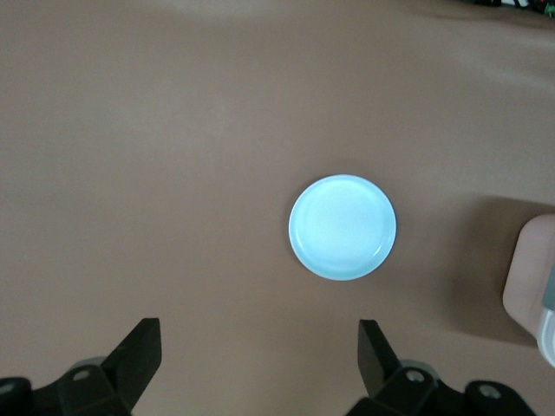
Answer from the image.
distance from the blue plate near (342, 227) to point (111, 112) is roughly 0.469 meters
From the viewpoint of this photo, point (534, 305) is 0.497 meters away.
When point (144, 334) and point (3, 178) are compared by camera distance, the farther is point (3, 178).
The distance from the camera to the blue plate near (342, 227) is 0.600 meters.
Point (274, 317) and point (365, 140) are 0.365 meters apart.
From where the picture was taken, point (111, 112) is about 0.608 meters away.
